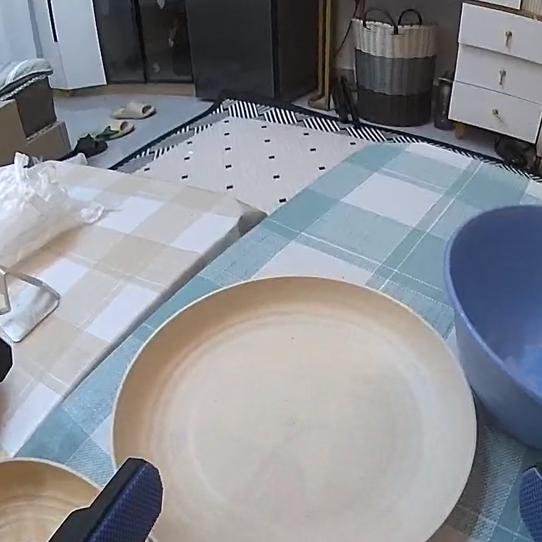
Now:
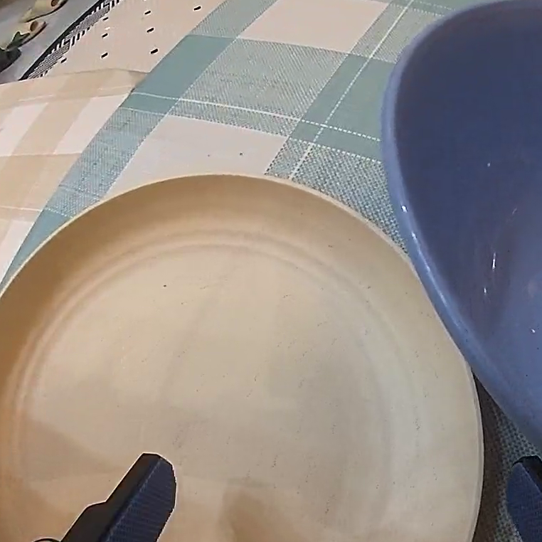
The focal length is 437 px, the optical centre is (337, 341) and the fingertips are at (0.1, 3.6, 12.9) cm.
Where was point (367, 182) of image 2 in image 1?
[423, 306]
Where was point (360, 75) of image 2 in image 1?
[420, 243]
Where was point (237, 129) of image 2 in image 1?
[340, 261]
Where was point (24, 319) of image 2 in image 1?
[171, 350]
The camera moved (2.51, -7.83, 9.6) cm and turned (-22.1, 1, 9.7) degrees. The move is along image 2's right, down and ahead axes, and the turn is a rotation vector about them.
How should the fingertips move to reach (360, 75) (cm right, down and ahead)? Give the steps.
In image 1: (420, 243)
Lens distortion: too large to triangulate
Estimated depth ≈ 19.4 cm
Right of the camera ≈ 1.2 cm
Down from the camera ≈ -13.7 cm
Offset = (right, down, depth) - fingertips = (1.2, -13.7, 19.4) - (0.1, 3.6, 12.9) = (1.1, -17.3, 6.5) cm
Between the fingers? no
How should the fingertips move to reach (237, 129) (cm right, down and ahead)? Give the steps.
In image 1: (340, 261)
Lens distortion: too large to triangulate
Estimated depth ≈ 18.6 cm
Right of the camera ≈ -4.7 cm
Down from the camera ≈ -10.1 cm
Offset = (right, down, depth) - fingertips = (-4.7, -10.1, 18.6) - (0.1, 3.6, 12.9) = (-4.8, -13.7, 5.7) cm
Between the fingers? no
